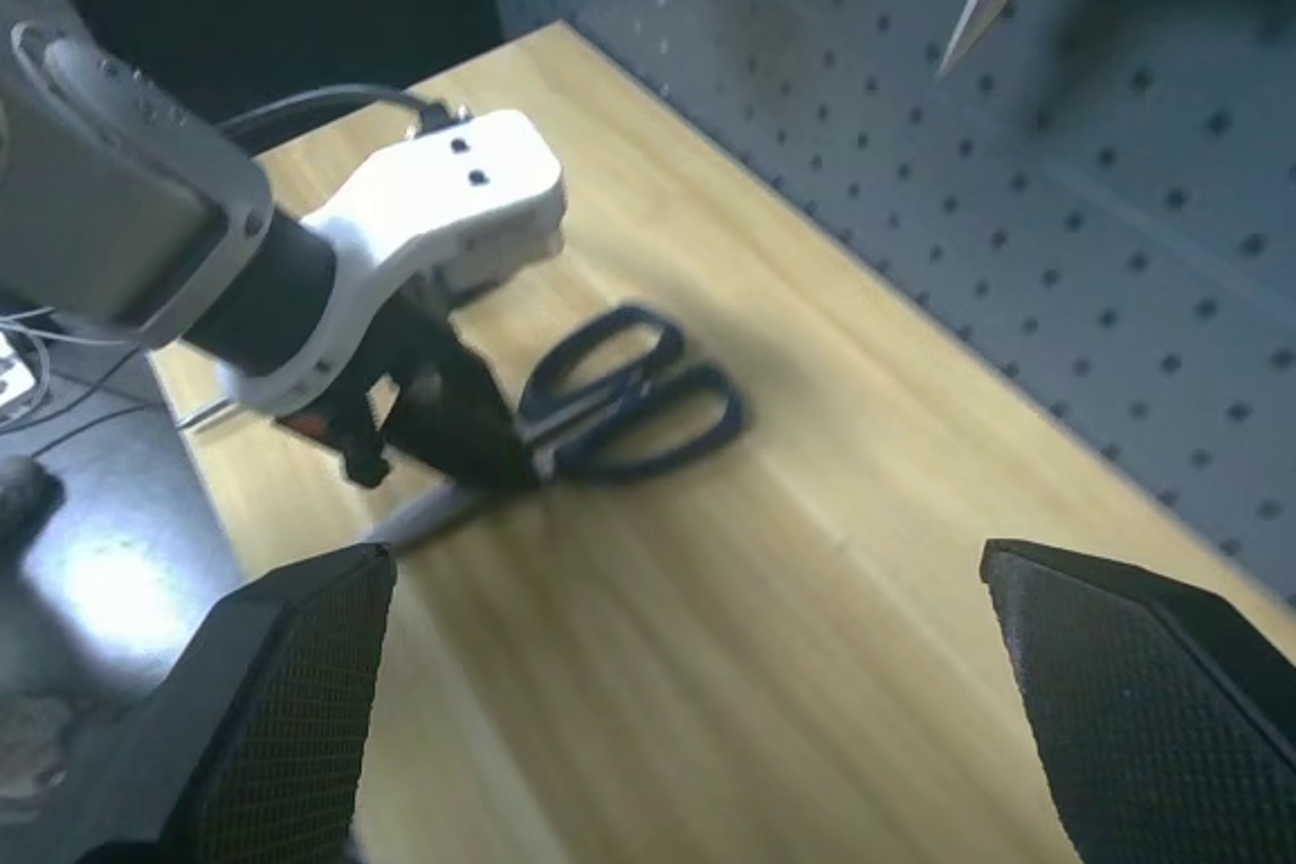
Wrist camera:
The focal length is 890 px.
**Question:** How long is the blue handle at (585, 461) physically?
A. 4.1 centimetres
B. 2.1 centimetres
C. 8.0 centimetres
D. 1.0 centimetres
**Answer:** C

